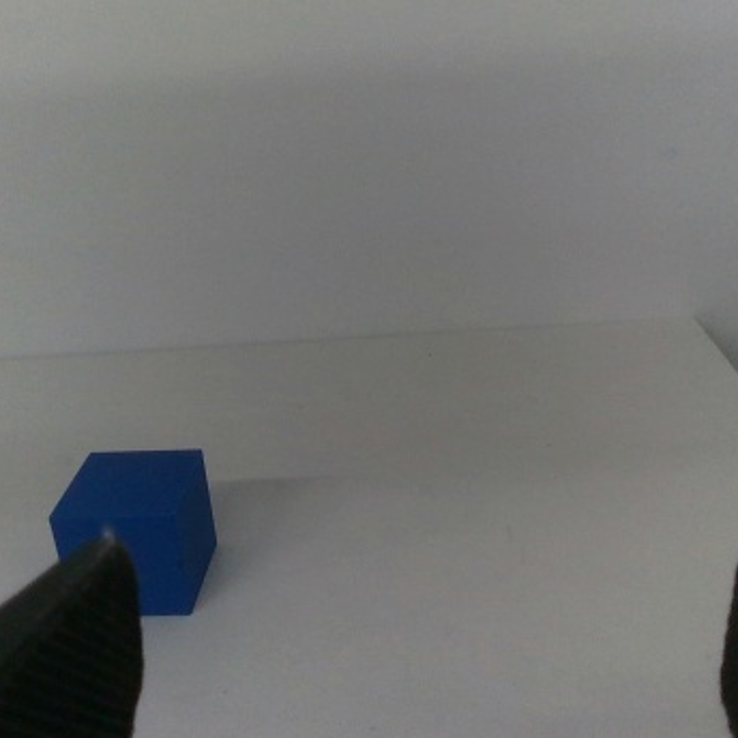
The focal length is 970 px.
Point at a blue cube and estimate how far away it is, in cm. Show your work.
Position in the image: (136, 528)
Endpoints: (52, 536), (215, 531)
Size in pixels = sqrt((215 - 52)**2 + (536 - 531)**2) = 163 px
Actual size ~ 7.1 cm
Distance from the camera = focal length * actual size / size in pixels = 970 * 7.1 / 163 = 42.3 cm
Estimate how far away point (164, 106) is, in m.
0.601
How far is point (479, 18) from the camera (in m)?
0.582
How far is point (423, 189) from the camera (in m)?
0.627
